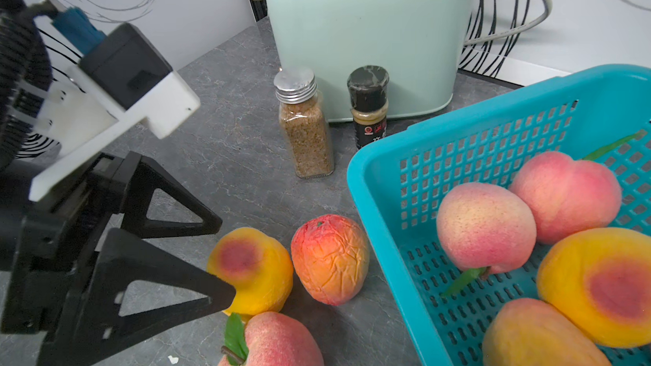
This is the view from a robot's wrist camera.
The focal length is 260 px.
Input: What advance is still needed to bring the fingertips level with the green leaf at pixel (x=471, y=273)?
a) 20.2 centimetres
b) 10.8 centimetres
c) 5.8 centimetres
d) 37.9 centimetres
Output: b
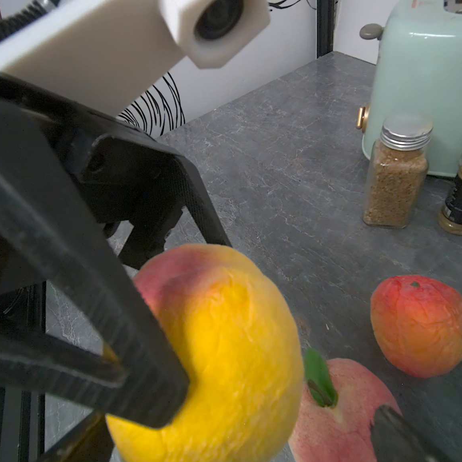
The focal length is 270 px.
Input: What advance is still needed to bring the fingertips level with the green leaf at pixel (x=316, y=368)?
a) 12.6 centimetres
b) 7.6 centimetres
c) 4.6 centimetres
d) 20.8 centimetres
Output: b
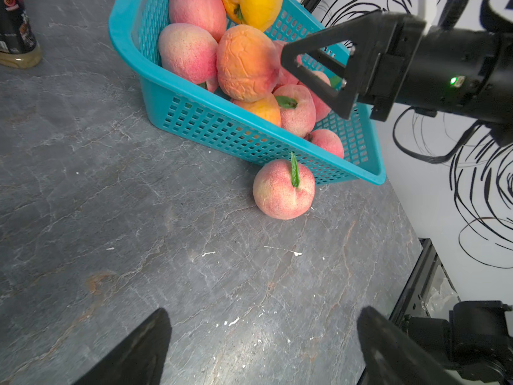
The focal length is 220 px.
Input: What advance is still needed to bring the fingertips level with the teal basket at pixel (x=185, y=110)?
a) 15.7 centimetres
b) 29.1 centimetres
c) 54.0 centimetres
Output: a
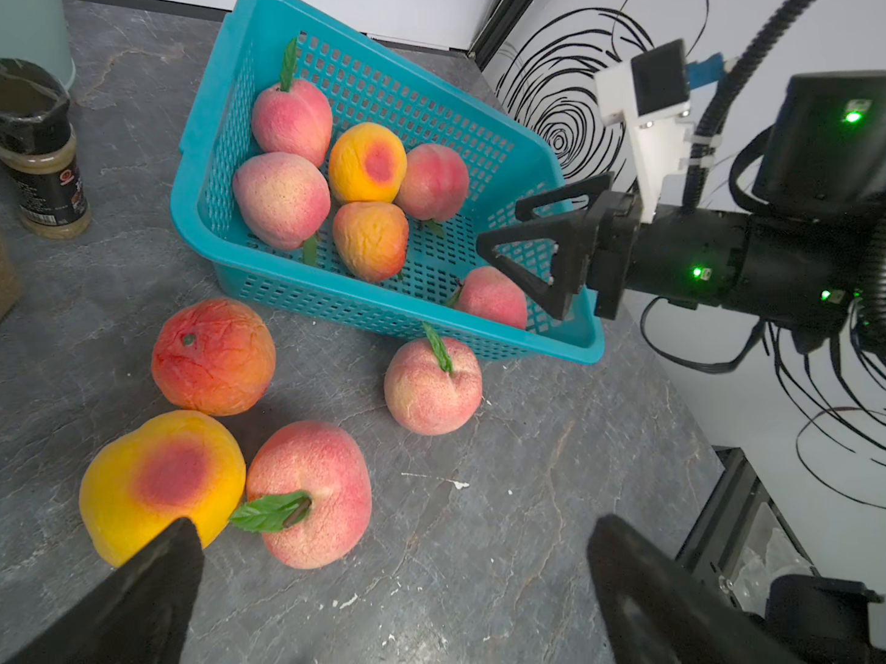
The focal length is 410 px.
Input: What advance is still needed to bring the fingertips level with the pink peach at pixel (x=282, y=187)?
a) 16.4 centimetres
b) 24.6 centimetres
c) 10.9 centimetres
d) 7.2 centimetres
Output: b
